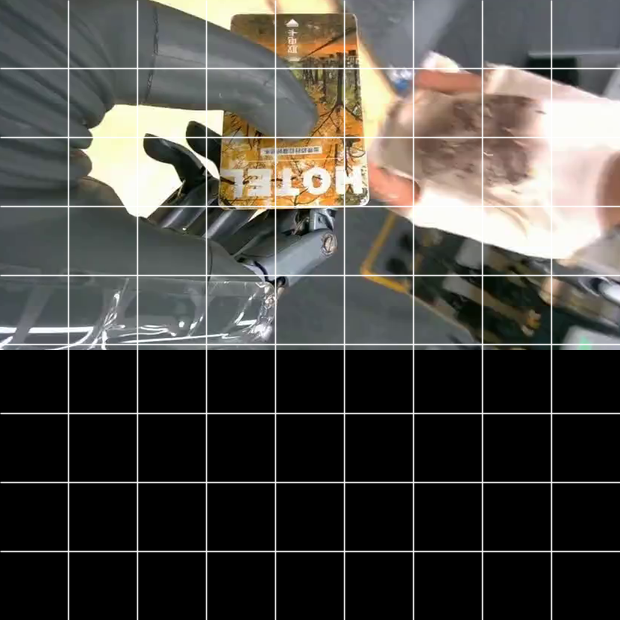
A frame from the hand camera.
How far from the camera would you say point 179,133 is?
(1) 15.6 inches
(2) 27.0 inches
1
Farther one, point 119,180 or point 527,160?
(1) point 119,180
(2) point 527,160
2
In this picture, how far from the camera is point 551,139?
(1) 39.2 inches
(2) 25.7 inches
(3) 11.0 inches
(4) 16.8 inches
2
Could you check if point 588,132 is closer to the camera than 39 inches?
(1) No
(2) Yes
2
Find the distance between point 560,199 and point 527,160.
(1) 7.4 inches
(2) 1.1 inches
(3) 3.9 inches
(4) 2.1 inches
3
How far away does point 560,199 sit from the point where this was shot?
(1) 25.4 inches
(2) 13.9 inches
1
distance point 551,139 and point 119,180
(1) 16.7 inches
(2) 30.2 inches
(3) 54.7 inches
2
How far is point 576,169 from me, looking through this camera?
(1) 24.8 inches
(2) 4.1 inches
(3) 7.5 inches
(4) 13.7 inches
1
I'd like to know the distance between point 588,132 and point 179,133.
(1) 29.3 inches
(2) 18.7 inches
1
